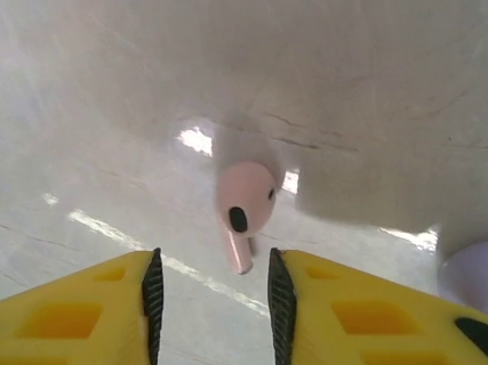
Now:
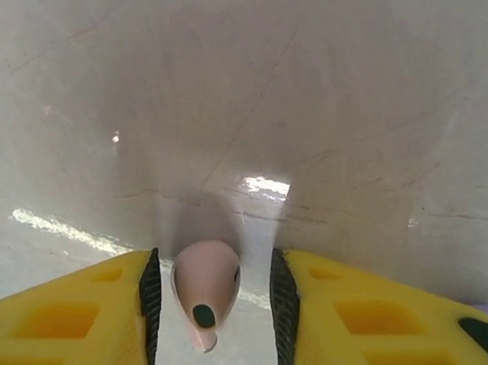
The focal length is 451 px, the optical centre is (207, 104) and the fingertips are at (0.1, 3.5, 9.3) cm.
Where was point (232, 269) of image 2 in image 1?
[268, 189]
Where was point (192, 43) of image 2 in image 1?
out of view
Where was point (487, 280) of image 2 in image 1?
out of view
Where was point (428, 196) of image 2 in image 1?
[454, 126]
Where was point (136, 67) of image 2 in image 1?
out of view
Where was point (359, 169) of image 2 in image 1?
[388, 97]
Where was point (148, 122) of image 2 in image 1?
[201, 49]
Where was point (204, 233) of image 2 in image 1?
[245, 156]
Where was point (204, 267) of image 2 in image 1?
[242, 182]
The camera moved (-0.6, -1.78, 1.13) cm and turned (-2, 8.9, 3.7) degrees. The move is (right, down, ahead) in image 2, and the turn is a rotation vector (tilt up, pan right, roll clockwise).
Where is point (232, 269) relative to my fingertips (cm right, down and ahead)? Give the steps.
Match in image 1: (268, 189)
Lens distortion: small
With the camera's turn undone = (268, 189) rotated by (2, -8.9, -3.7) degrees = (202, 170)
Parallax in y = 170 - 269 = -99 px
Pixels from centre = 170 - 104 = 66 px
Depth = (focal length * move down - pixels from centre * move ahead) / parallax = (451 * (-1.78) - 66 * 1.13) / (-99) = (-802.78 - 74.58) / (-99) = -877.36 / (-99) = 8.9 cm
Right of the camera = (x - centre x) * depth / focal length = (232 - 207) * 8.9 / 451 = 0.5 cm
Down from the camera = (y - centre y) * depth / focal length = (269 - 104) * 8.9 / 451 = 3.3 cm
Offset = (right, down, depth) - fingertips = (0.5, 3.3, 8.9) - (0.1, 3.5, 9.3) = (0.4, -0.2, -0.4) cm
Between the fingers? yes
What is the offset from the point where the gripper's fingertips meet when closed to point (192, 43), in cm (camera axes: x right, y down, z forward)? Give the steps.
Match in image 1: out of view, so can't triangulate
Depth by eye ~ 7.4 cm
Right of the camera = (x - centre x) * depth / focal length = (192 - 207) * 7.4 / 451 = -0.2 cm
Down from the camera = (y - centre y) * depth / focal length = (43 - 104) * 7.4 / 451 = -1.0 cm
Offset = (right, down, depth) - fingertips = (-0.2, -1.0, 7.4) - (0.1, 3.5, 9.3) = (-0.3, -4.5, -1.9) cm
Between the fingers? no
